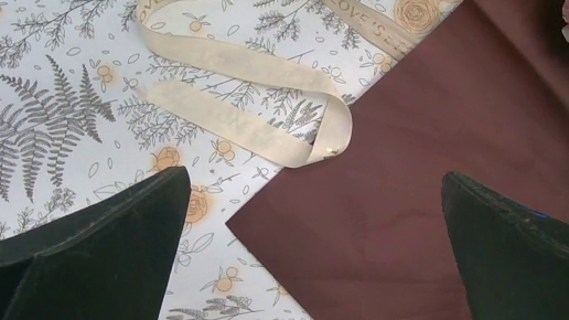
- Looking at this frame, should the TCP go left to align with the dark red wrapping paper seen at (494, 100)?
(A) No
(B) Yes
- (A) No
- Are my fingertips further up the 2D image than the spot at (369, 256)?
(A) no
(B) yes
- (B) yes
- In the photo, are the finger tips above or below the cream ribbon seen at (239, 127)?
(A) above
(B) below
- (B) below
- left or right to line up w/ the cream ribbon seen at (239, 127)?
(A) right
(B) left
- (B) left
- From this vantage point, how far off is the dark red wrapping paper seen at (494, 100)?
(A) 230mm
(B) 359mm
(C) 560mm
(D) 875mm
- (B) 359mm
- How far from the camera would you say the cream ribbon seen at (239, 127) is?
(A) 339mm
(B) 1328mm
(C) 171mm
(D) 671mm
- (A) 339mm
